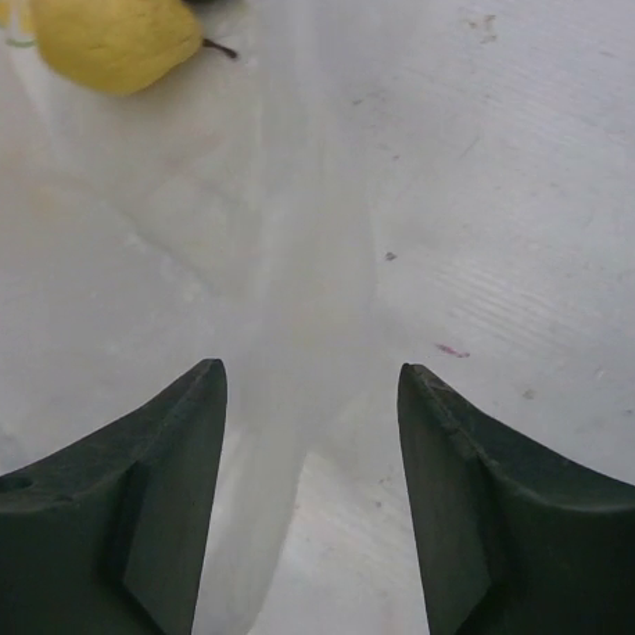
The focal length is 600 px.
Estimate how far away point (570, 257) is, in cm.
28.3
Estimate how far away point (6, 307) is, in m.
0.365
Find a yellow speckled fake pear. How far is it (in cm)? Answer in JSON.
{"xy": [119, 31], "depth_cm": 30.0}
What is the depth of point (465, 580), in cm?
8.3
